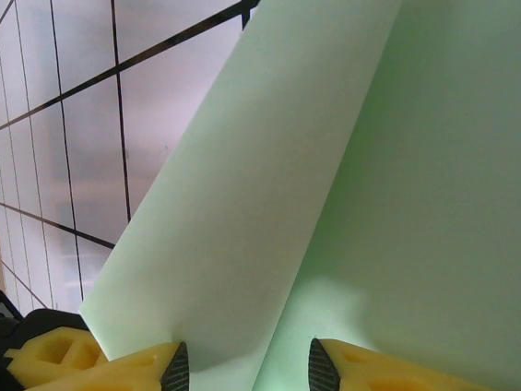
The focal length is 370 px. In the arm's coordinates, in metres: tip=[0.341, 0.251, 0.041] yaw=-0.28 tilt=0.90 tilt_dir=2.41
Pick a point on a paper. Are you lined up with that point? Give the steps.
Paper: pixel (199, 272)
Going straight down, the gripper lands at: (320, 328)
Error right in the image ≈ -0.015 m
Error up in the image ≈ 0.021 m
Image right, in the arm's axes = (cos(yaw), sin(yaw)) = (cos(-0.28), sin(-0.28)) = (0.961, -0.276)
Image up, in the arm's axes = (-sin(yaw), cos(yaw)) = (0.276, 0.961)
Move = error right * image right + error up * image up = -0.015 * (0.961, -0.276) + 0.021 * (0.276, 0.961) = (-0.009, 0.024) m
New position = tip + move = (0.341, 0.251) + (-0.009, 0.024) = (0.332, 0.275) m
Length of the move = sqrt((-0.009)^2 + 0.024^2) = 0.026 m
Lined up (within 0.02 m)? 0.026 >= 0.02, so no
